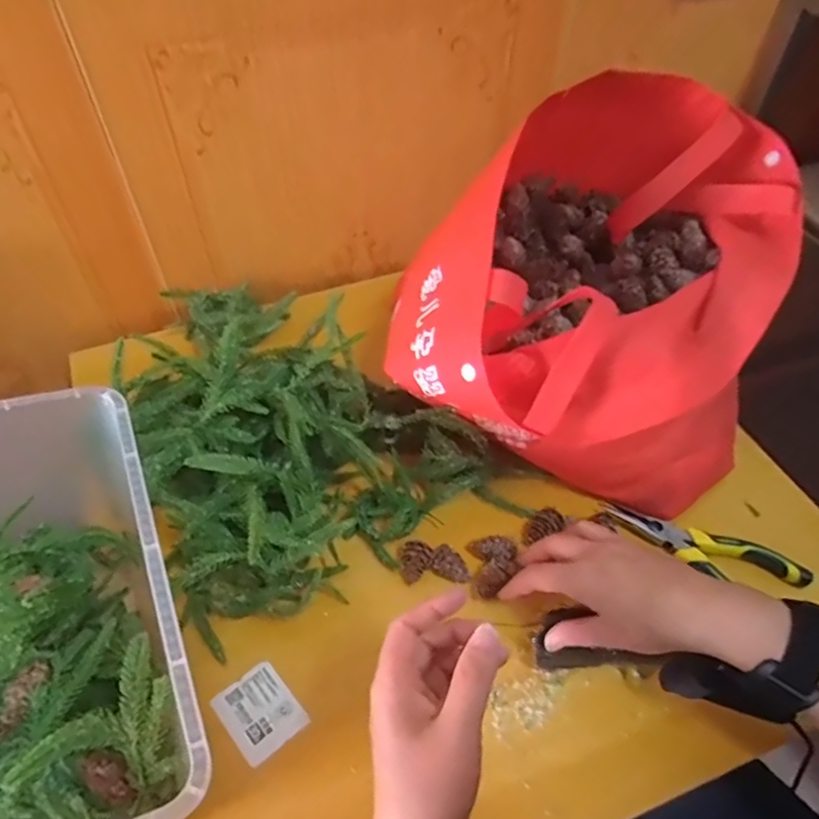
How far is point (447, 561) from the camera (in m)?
0.476
